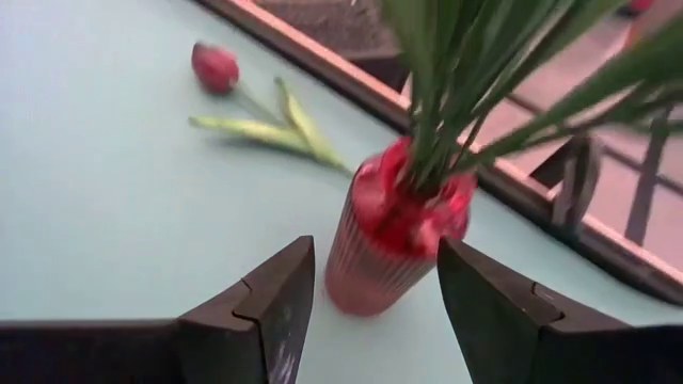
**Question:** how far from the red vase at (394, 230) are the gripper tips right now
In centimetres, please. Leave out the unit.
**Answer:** 2.0

